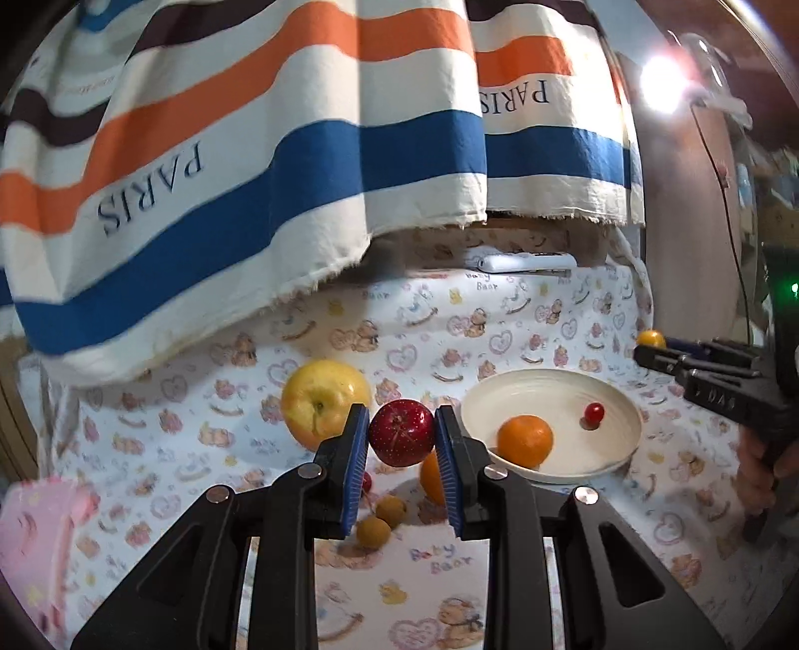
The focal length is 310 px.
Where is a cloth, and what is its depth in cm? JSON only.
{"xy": [550, 330], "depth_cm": 40.2}
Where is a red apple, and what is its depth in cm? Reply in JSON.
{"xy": [401, 431], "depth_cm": 10.9}
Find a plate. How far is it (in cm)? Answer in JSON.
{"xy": [614, 435], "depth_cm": 24.6}
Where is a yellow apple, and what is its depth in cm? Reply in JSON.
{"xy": [325, 403], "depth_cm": 26.5}
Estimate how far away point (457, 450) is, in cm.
9.0
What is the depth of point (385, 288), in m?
0.325
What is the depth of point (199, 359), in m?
0.276
